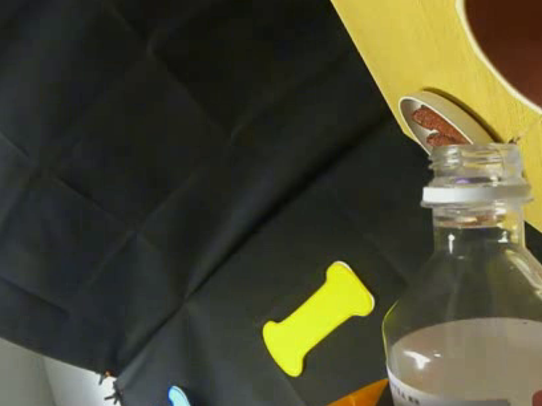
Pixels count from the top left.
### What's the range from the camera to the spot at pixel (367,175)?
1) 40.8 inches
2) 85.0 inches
1) 40.8 inches

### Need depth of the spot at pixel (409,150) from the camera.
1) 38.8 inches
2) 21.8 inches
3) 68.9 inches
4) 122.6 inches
1) 38.8 inches

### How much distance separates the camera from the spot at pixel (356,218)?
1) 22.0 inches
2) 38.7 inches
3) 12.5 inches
2) 38.7 inches

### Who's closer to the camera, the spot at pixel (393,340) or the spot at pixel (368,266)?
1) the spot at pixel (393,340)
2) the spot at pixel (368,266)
1) the spot at pixel (393,340)

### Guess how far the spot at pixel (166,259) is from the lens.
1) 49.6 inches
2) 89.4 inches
1) 49.6 inches

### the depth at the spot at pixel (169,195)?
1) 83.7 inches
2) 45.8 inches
2) 45.8 inches

